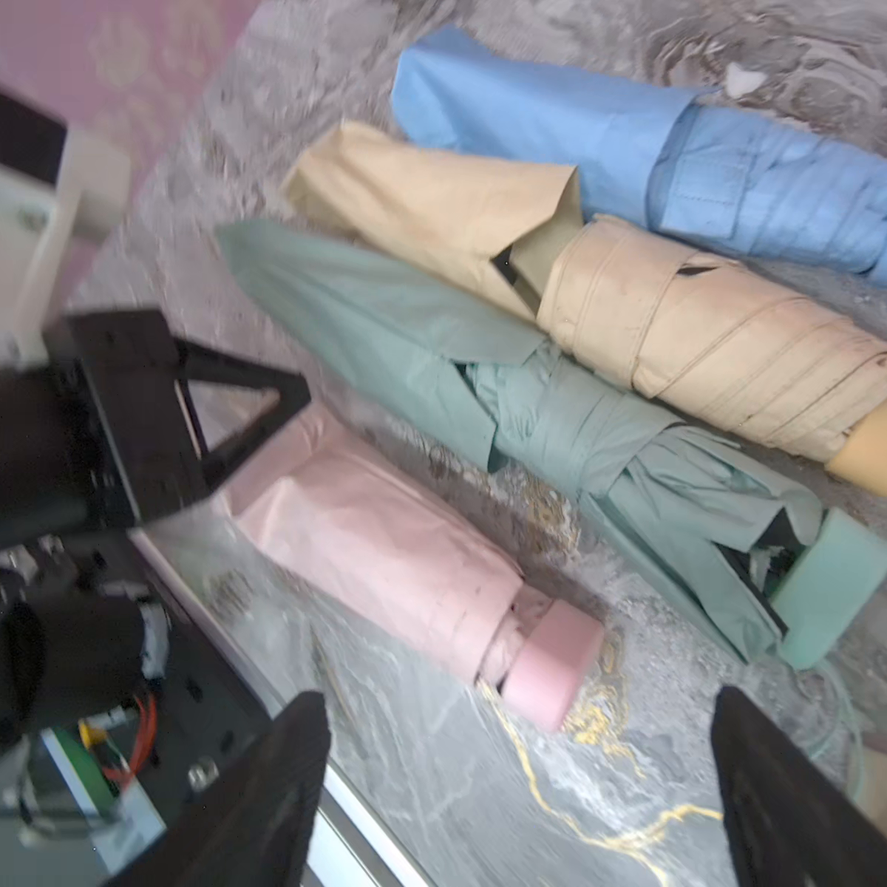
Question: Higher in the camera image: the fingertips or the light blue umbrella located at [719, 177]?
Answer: the light blue umbrella located at [719, 177]

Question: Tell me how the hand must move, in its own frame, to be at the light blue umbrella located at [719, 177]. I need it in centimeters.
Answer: right 8.6; up 8.5; forward 17.0

